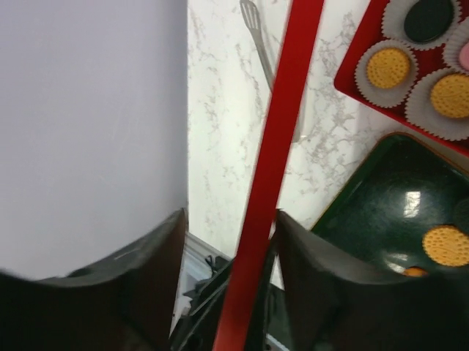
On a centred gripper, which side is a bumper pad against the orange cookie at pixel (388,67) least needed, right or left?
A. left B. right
A
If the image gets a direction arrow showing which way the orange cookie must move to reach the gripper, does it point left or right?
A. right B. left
B
